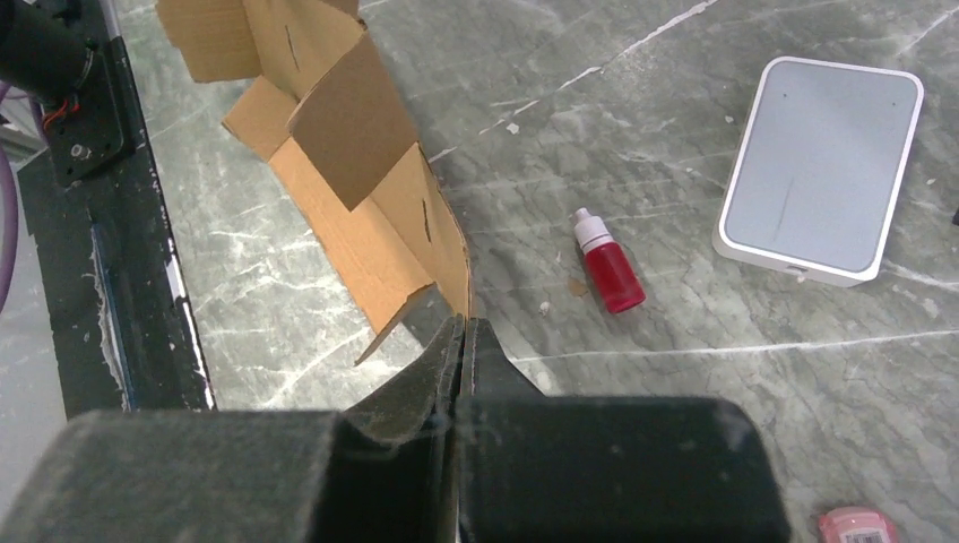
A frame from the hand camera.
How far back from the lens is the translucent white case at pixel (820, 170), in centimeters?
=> 23
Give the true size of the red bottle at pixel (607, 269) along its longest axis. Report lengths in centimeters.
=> 6
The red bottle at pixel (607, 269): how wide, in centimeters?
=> 2
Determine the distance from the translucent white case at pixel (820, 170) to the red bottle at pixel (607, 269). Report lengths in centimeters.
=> 11
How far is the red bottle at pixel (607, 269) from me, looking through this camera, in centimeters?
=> 25
